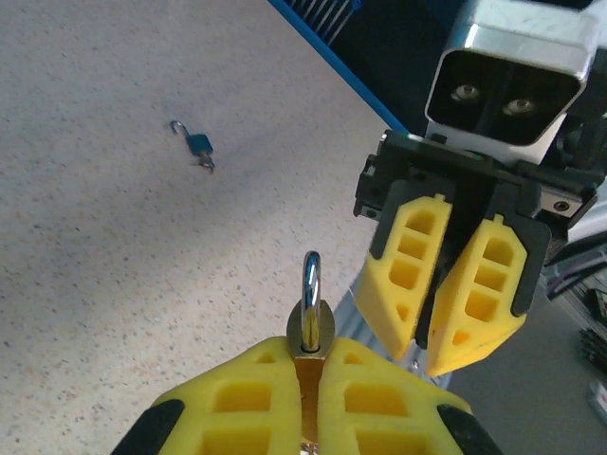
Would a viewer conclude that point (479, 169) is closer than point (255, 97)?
Yes

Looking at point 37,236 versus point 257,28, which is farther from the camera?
point 257,28

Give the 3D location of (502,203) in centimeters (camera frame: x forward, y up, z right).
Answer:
(15.0, 1.0, 8.1)

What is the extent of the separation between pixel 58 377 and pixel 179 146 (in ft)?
0.86

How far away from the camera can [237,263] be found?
39.3 cm

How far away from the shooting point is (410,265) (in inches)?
5.61

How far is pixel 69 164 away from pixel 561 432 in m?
0.73

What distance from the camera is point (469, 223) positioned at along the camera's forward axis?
0.17 m

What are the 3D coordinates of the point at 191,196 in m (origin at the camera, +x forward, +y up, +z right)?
(0.403, 0.033, -0.123)

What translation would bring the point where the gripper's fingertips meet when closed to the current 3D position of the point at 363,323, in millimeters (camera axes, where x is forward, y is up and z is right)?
(344, -80, 70)

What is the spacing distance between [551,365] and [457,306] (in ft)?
2.06

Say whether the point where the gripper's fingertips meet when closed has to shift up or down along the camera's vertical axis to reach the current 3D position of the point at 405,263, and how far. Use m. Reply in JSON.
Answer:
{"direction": "up", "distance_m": 0.020}

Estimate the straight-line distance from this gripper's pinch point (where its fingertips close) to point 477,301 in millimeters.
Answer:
79

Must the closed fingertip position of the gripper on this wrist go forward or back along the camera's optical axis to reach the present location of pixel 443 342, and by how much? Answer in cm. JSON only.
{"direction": "forward", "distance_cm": 3.8}

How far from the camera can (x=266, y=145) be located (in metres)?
0.51

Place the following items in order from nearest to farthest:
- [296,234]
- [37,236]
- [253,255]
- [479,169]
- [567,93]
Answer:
[567,93] < [479,169] < [37,236] < [253,255] < [296,234]

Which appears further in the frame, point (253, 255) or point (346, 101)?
point (346, 101)

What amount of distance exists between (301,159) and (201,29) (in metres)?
0.25

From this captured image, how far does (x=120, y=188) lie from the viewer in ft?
1.20

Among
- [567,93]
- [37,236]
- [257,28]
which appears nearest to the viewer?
[567,93]

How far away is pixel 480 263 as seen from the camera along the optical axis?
14.0 centimetres

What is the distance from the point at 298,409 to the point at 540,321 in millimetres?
745

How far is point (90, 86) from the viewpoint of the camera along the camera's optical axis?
404 millimetres

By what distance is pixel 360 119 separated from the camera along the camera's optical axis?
0.67 metres

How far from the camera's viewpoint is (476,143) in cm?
17.2

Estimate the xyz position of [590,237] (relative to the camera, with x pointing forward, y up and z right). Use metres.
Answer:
(0.643, -0.018, 0.506)

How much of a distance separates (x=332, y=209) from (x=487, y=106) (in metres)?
0.38
